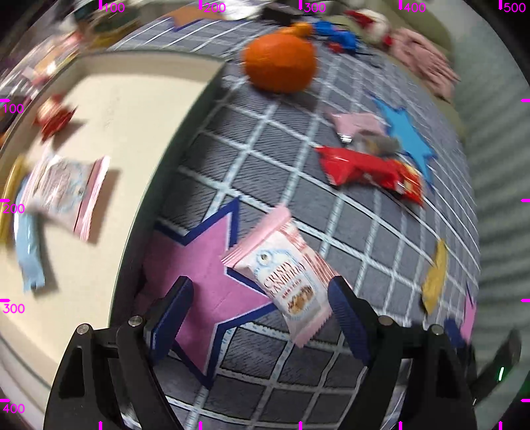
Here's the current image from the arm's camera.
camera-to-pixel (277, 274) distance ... 4.8 inches
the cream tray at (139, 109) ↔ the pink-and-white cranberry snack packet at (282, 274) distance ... 6.8 inches
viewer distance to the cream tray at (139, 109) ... 5.1 inches
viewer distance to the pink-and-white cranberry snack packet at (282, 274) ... 4.8 inches
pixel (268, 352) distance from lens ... 4.6 inches
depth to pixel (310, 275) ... 5.0 inches
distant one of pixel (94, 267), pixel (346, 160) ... pixel (346, 160)
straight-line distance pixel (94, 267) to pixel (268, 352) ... 5.0 inches
